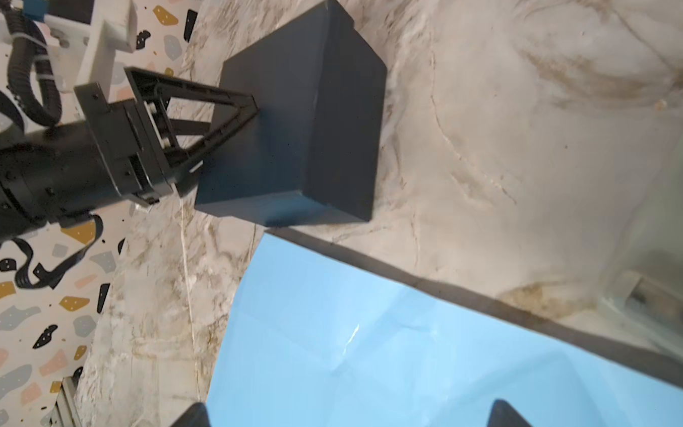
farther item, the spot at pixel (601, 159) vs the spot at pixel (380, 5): The spot at pixel (380, 5)
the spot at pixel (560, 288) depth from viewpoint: 6.7 inches
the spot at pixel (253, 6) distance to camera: 18.6 inches
